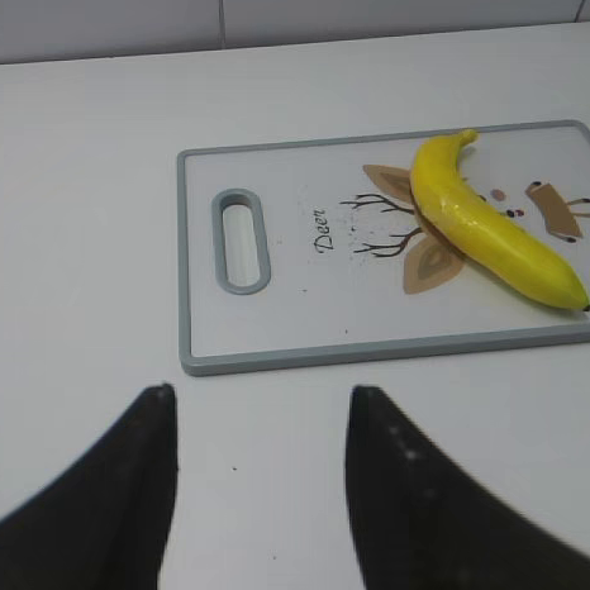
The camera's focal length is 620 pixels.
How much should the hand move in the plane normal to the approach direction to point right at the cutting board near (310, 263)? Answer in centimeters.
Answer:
It's 4.0 centimeters right and 8.7 centimeters down in the gripper's frame.
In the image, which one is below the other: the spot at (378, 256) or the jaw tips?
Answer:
The jaw tips appear below the spot at (378, 256) in the image.
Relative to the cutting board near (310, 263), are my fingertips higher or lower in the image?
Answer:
The fingertips are lower in the image.
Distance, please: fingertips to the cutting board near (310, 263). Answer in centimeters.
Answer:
That's about 34.7 centimeters.
